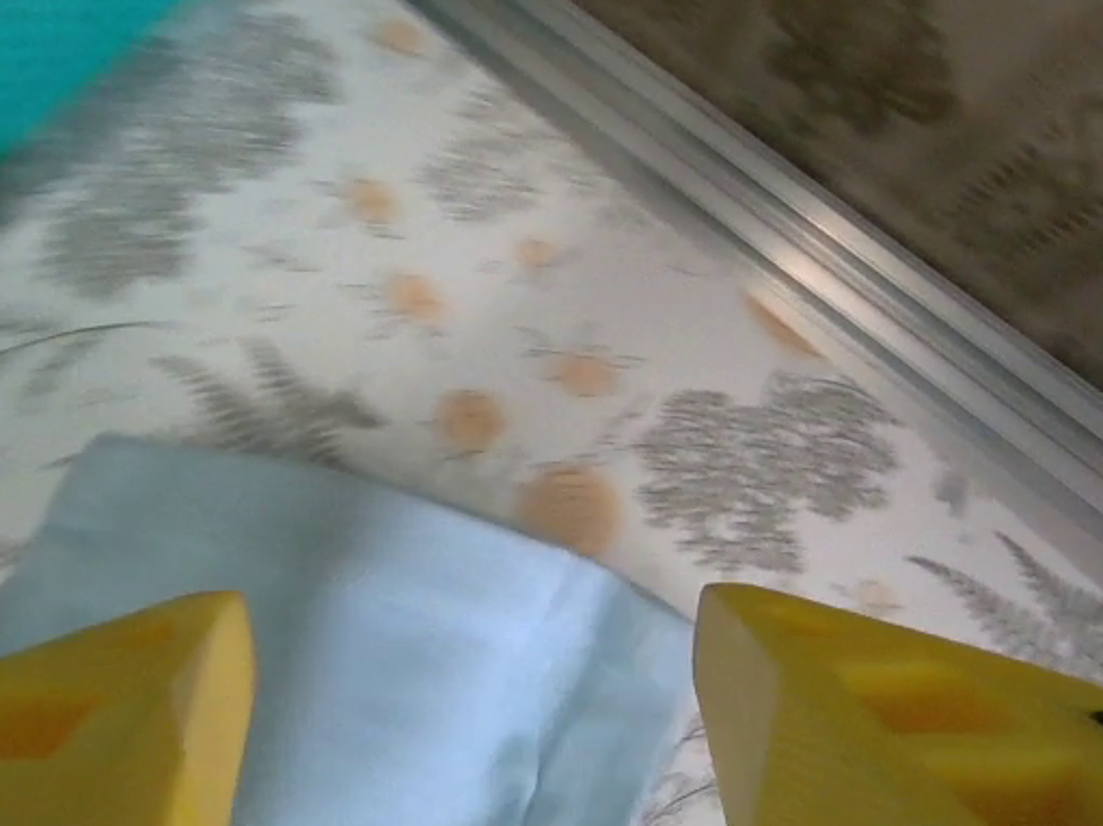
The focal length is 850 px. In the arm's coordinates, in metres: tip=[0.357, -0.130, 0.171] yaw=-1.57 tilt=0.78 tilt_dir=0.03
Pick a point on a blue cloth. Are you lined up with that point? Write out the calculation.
Blue cloth: at (465, 680)
Where the gripper would land if it went straight down: (482, 625)
Error right in the image: about -0.005 m
Error up in the image: about -0.014 m
Image right, in the arm's axes = (cos(yaw), sin(yaw)) = (cos(-1.57), sin(-1.57)) = (0.001, -1.000)
Image up, in the arm's axes = (-sin(yaw), cos(yaw)) = (1.000, 0.001)
Move = error right * image right + error up * image up = -0.005 * (0.001, -1.000) + (-0.014) * (1.000, 0.001) = (-0.014, 0.005) m
Target = tip + move = (0.357, -0.130) + (-0.014, 0.005) = (0.343, -0.125) m
Distance to move = sqrt((-0.014)^2 + 0.005^2) = 0.015 m
Lined up (within 0.02 m)? 0.015 < 0.02, so yes
